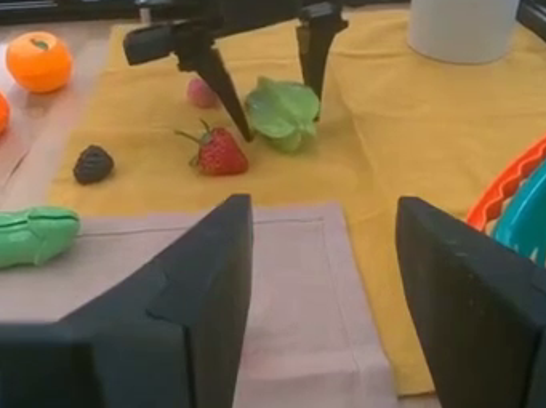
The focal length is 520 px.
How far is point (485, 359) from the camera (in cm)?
7.0
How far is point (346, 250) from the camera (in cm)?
30.2
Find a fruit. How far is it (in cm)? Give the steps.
Pixel: (220, 159)
Edge pixels: (191, 160), (235, 140)
Size in the image = sqrt((235 - 191)^2 + (160 - 140)^2) = 48 px
Physical size: about 3.4 cm
Depth = focal length * physical size / size in the image = 520 * 3.4 / 48 = 36.8 cm
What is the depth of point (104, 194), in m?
0.347
